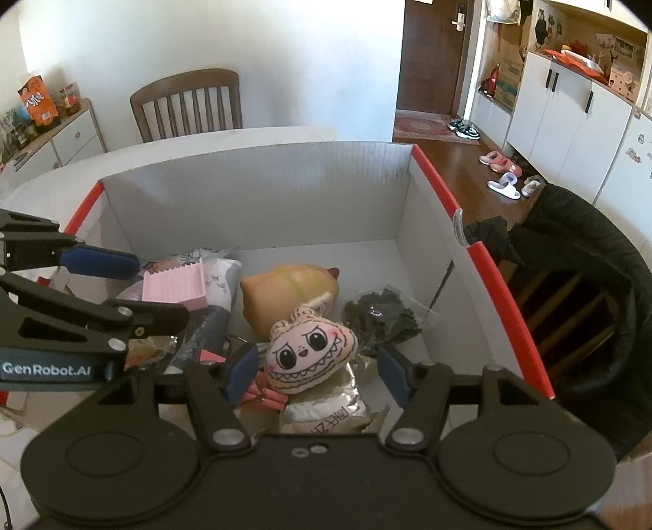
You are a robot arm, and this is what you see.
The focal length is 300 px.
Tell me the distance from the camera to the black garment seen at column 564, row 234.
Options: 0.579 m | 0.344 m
0.344 m

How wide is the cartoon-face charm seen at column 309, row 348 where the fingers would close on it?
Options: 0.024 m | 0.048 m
0.048 m

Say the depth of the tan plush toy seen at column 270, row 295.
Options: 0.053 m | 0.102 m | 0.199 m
0.199 m

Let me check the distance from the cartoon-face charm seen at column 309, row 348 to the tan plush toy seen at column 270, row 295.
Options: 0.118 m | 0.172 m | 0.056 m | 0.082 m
0.056 m

